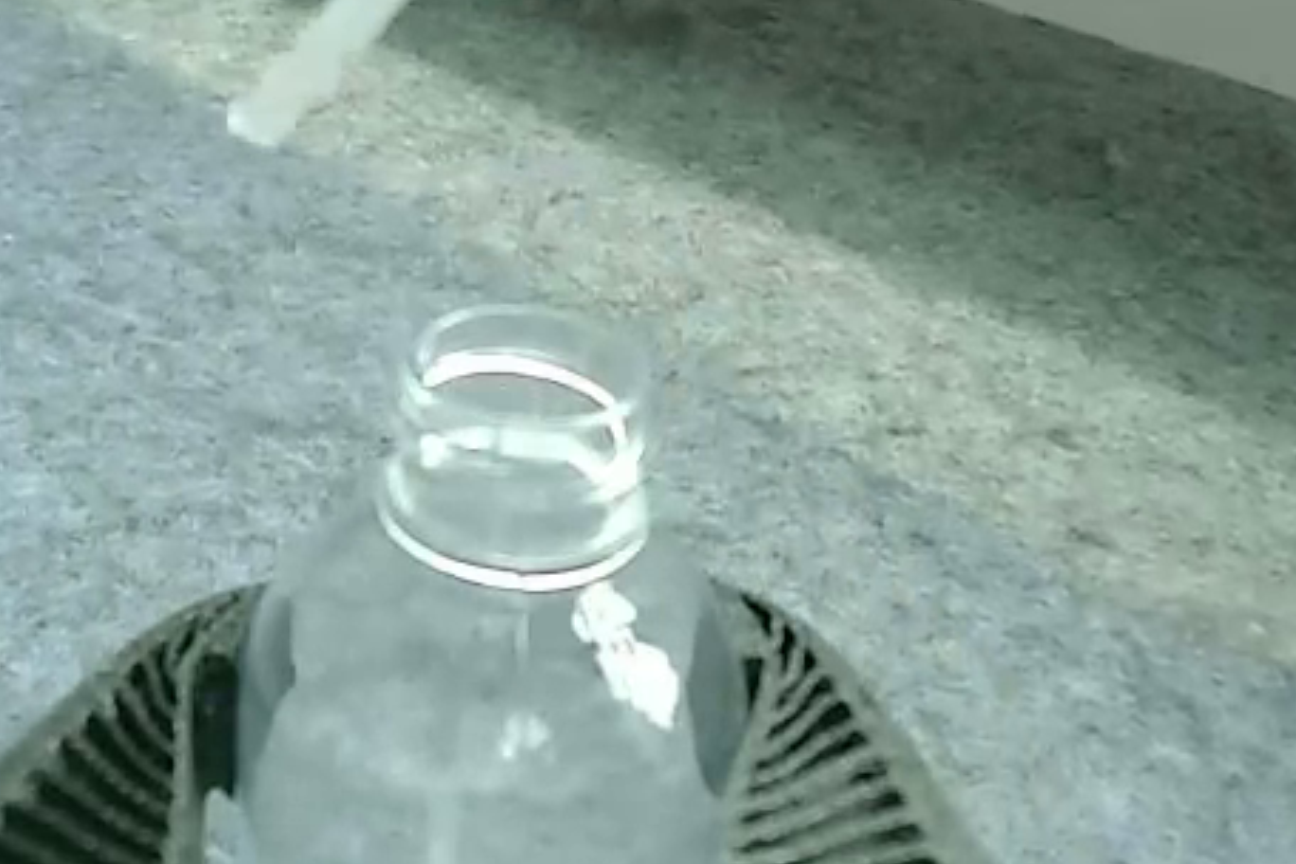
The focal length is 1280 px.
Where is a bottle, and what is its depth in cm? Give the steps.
Position in the image: (484, 825)
Edges: (243, 679), (734, 679)
Span in the image = 734 - 243 = 491 px
True span ≈ 4.4 cm
Depth = focal length × true span / span in the image = 1280 × 4.4 / 491 = 11.5 cm
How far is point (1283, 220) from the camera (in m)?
0.339
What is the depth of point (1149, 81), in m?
0.390
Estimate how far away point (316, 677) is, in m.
0.112
